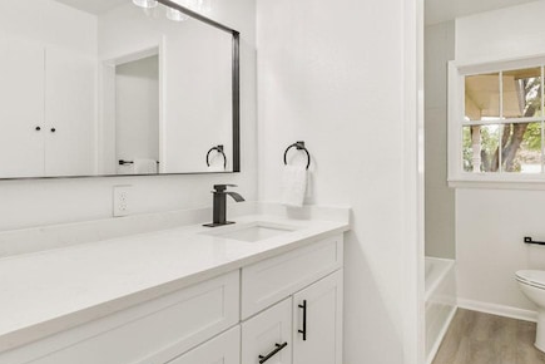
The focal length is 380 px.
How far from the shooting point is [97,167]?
1.40 m

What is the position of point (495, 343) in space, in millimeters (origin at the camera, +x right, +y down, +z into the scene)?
(1464, 1052, 2501)

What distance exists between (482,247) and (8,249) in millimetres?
3077

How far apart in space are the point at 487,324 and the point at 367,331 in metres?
1.55

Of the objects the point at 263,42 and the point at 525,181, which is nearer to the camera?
the point at 263,42

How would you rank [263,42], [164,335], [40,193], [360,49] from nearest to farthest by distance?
[164,335] → [40,193] → [360,49] → [263,42]

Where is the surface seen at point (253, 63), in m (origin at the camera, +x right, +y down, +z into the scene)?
(-0.10, -0.67, 2.12)

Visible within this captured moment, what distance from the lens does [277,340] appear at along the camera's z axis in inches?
53.2

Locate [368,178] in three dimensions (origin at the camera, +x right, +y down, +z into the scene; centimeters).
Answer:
(45, -2, 177)

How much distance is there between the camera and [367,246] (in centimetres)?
178

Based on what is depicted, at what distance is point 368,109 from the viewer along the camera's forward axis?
1.75m

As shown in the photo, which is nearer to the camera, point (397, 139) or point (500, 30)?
point (397, 139)

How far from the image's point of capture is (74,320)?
0.75 metres

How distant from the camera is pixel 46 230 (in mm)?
1248

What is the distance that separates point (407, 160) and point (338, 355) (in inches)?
37.3

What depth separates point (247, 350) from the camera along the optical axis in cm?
121

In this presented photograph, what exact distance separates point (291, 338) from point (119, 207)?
2.69 feet

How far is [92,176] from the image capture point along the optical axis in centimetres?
139

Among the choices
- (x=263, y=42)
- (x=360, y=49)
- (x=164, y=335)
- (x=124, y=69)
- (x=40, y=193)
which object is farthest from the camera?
(x=263, y=42)

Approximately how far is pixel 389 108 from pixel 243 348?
1158mm

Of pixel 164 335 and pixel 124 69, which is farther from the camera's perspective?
pixel 124 69

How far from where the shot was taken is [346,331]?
6.05 feet

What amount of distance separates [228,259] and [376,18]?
50.9 inches
